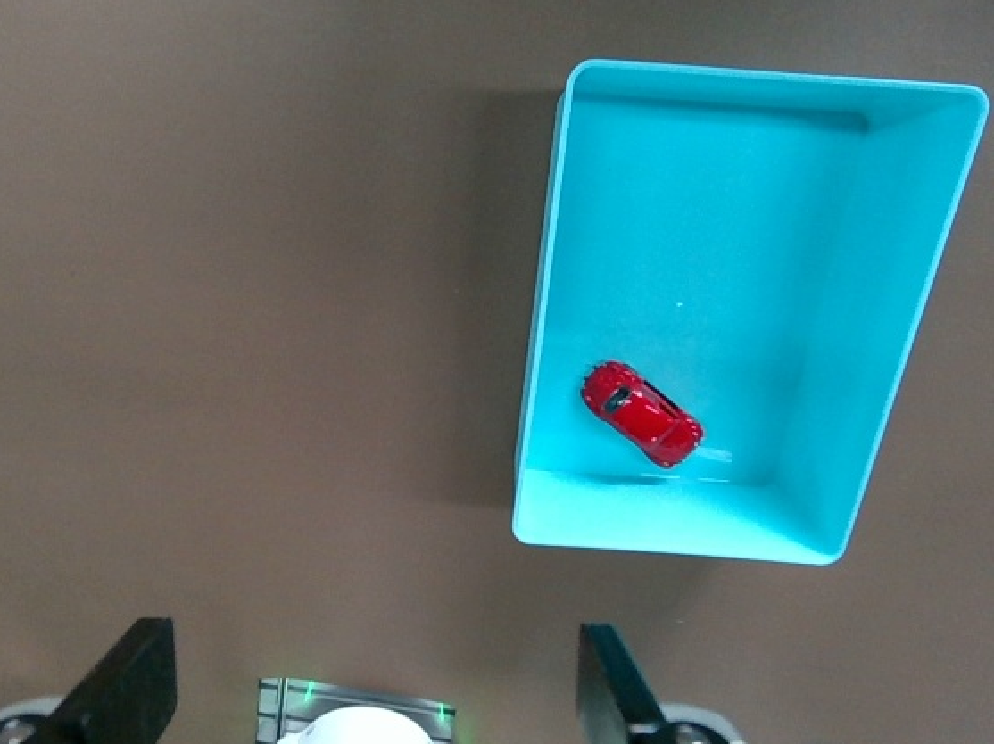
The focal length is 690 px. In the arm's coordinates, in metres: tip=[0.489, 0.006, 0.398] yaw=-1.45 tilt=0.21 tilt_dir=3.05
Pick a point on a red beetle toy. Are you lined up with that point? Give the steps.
Red beetle toy: pixel (639, 414)
Going straight down, the gripper lands at: (429, 306)
Error right in the picture ≈ 0.159 m
Error up in the picture ≈ -0.078 m
Picture right, in the arm's axes = (cos(yaw), sin(yaw)) = (cos(-1.45), sin(-1.45)) = (0.121, -0.993)
Picture up, in the arm's axes = (-sin(yaw), cos(yaw)) = (0.993, 0.121)
Move = error right × picture right + error up × picture up = 0.159 × (0.121, -0.993) + (-0.078) × (0.993, 0.121) = (-0.058, -0.167) m
Goal = tip + move = (0.489, 0.006) + (-0.058, -0.167) = (0.431, -0.161) m
Distance to move = √((-0.058)² + (-0.167)²) = 0.177 m
Lined up (within 0.02 m)? 0.177 ≥ 0.02, so no
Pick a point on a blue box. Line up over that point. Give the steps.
Blue box: pixel (664, 511)
Going straight down, the gripper lands at: (429, 306)
Error right in the picture ≈ 0.181 m
Error up in the picture ≈ -0.151 m
Picture right, in the arm's axes = (cos(yaw), sin(yaw)) = (cos(-1.45), sin(-1.45)) = (0.121, -0.993)
Picture up, in the arm's axes = (-sin(yaw), cos(yaw)) = (0.993, 0.121)
Move = error right × picture right + error up × picture up = 0.181 × (0.121, -0.993) + (-0.151) × (0.993, 0.121) = (-0.128, -0.198) m
Goal = tip + move = (0.489, 0.006) + (-0.128, -0.198) = (0.361, -0.192) m
Distance to move = √((-0.128)² + (-0.198)²) = 0.236 m
Already lined up (within 0.02 m)? 0.236 ≥ 0.02, so no
